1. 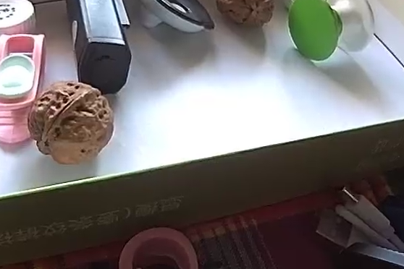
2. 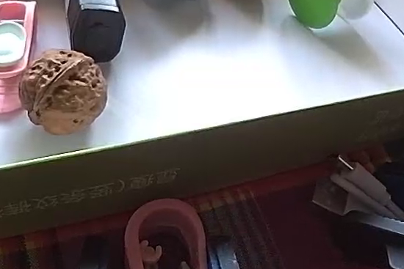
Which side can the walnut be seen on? Left
